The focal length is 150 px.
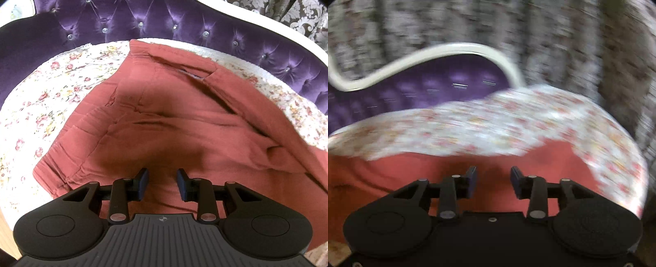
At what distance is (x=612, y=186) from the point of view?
20.5 centimetres

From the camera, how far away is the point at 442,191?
7.5cm

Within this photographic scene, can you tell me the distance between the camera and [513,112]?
0.424 m

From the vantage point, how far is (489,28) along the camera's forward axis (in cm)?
44.8

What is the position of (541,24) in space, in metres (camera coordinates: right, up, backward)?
(0.174, 0.395, -0.423)

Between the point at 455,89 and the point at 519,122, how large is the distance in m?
0.256

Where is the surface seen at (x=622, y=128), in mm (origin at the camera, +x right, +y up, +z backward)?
(378, 20, -331)

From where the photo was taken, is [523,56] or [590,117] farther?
[523,56]

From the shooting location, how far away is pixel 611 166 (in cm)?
24.3

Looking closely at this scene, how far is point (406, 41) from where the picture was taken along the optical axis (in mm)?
405

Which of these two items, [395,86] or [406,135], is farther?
[395,86]

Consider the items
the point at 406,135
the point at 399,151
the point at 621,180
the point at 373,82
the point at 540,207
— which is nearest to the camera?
the point at 540,207

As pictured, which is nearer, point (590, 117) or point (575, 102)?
point (590, 117)

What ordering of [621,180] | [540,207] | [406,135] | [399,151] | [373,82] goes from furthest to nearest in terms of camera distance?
[373,82], [406,135], [399,151], [621,180], [540,207]

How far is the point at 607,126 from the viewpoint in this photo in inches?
13.69

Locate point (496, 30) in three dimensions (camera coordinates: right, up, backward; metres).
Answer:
(0.012, 0.365, -0.448)

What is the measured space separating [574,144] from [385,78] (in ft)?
2.101

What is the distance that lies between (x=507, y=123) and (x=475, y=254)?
355mm

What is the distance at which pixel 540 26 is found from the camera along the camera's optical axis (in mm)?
428

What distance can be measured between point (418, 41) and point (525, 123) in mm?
469

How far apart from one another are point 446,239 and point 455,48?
0.537m

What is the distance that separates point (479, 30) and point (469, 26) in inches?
1.67

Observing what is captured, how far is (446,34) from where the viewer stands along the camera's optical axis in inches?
17.25
